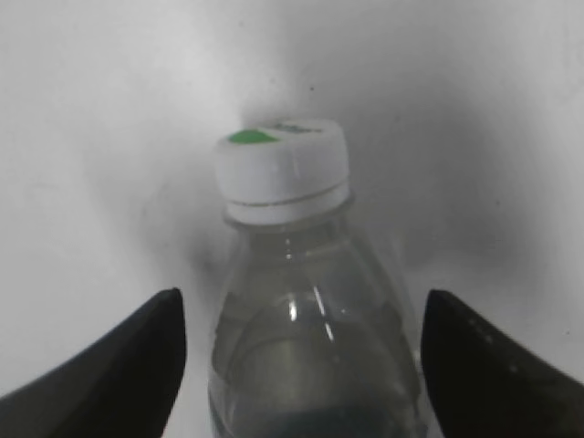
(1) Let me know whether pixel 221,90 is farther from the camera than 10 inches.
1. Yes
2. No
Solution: 2
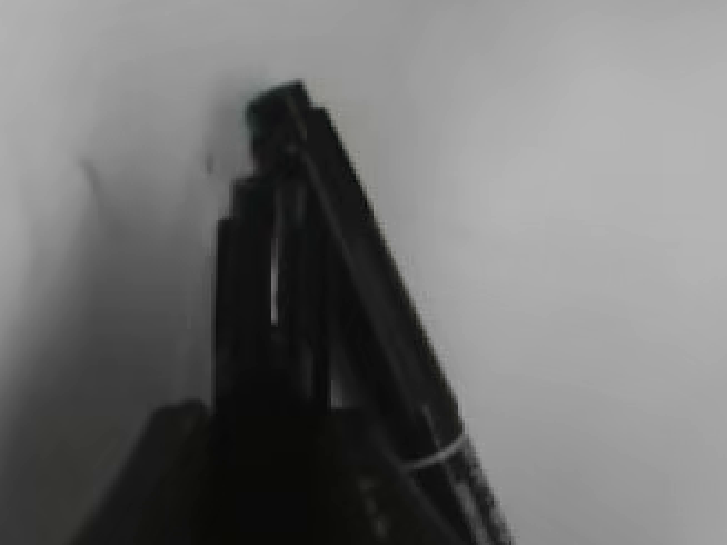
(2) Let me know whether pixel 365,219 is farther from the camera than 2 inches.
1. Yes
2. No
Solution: 1
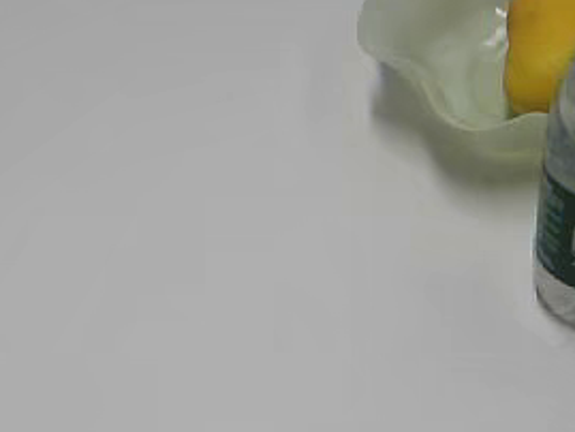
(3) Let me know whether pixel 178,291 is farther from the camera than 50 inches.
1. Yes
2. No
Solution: 2
